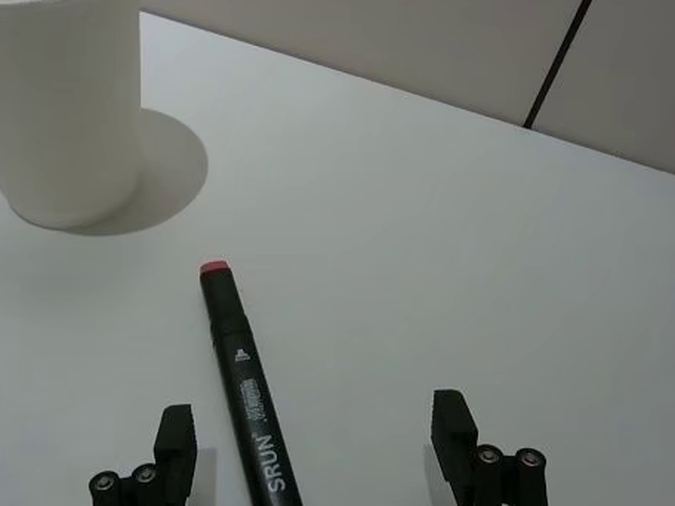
Does point (212,120) lie farther from the camera than the pen holder at pixel (39,65)?
Answer:
Yes
Pick the nearer of point (274,332) and point (381,487).
Answer:
Point (381,487)
Where along the depth axis is point (356,417), counting from the camera? Measure in mm. A rough figure will do.
Answer:
Approx. 227 millimeters
Tell me the distance from the viewpoint to point (357,241). Measure in mm. A rough figure will do.
Answer:
Approx. 282 millimeters
From this vantage point, how far off is point (212,412)? Measure in mm. A rough figure will do.
Answer:
Approx. 221 millimeters
